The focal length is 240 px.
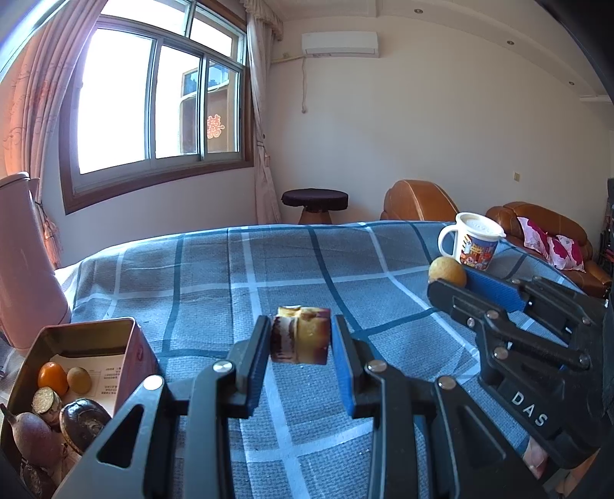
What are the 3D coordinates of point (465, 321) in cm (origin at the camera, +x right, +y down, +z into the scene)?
(8.7, 3.1, 9.9)

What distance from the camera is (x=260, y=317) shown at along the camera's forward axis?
4.52 inches

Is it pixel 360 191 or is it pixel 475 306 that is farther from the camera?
pixel 360 191

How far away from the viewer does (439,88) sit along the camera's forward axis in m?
1.597

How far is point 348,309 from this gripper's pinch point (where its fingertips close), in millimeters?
163

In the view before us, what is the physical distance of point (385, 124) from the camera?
1947 mm

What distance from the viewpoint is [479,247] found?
306 mm

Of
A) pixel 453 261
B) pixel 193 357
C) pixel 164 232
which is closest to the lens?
pixel 453 261

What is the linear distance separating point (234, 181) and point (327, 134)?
107.5 centimetres

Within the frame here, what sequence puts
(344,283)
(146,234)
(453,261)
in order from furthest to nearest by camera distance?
(146,234) → (344,283) → (453,261)

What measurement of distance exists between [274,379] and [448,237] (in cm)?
39.7

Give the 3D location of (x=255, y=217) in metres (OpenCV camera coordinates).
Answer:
(-0.464, -0.466, 2.391)

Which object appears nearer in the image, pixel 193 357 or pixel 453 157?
pixel 193 357

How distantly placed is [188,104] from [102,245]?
118.6 centimetres

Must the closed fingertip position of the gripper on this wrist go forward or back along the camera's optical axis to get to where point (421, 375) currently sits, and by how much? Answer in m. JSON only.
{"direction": "forward", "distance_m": 0.047}

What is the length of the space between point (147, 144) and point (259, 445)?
1.489 metres

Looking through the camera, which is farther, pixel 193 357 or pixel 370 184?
pixel 370 184

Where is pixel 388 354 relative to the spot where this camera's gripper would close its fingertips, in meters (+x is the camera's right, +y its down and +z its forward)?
(0.087, 0.055, 0.077)

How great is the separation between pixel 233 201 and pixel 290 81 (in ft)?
4.812

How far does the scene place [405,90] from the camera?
171.6 centimetres

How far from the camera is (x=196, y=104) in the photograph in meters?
1.346

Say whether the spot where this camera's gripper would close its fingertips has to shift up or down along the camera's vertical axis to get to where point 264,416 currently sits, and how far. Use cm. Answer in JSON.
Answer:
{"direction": "down", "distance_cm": 8.2}

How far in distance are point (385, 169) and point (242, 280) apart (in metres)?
2.280

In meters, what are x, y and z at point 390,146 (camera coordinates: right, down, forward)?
(0.907, -1.164, 2.032)

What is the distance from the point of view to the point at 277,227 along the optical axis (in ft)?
1.200

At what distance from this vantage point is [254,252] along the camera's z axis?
338 millimetres

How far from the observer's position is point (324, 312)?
123 millimetres
